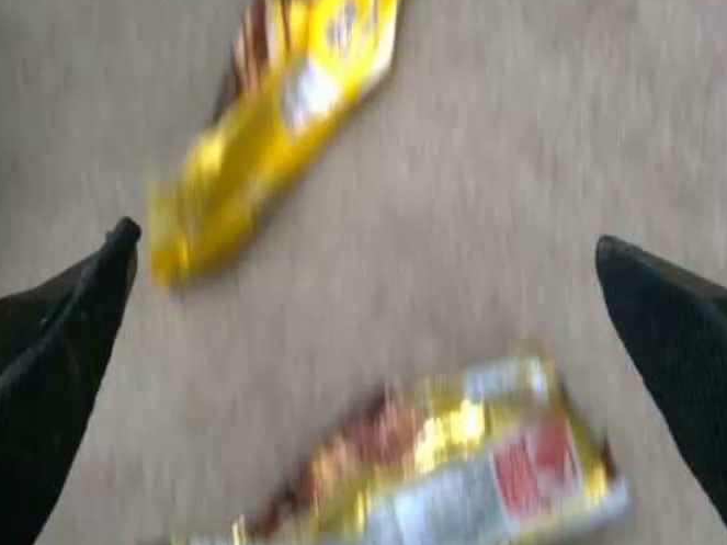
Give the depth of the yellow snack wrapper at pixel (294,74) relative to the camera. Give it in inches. 10.5
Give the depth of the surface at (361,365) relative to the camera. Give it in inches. 9.6
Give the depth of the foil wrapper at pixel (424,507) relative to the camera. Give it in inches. 8.4
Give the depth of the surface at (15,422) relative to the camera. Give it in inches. 3.0
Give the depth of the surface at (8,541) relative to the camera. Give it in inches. 2.9
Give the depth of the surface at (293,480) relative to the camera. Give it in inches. 8.7
